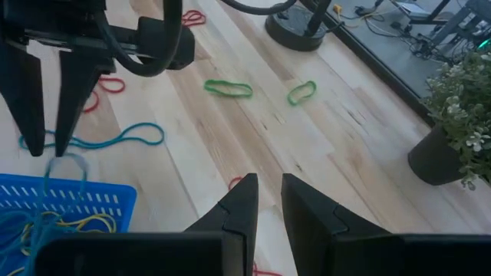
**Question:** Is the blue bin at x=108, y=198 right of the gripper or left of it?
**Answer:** Left

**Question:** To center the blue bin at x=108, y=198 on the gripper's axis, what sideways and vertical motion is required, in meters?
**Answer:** Left: 0.131m, down: 0.068m

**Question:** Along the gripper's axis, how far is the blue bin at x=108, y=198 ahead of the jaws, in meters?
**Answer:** Approximately 0.088m

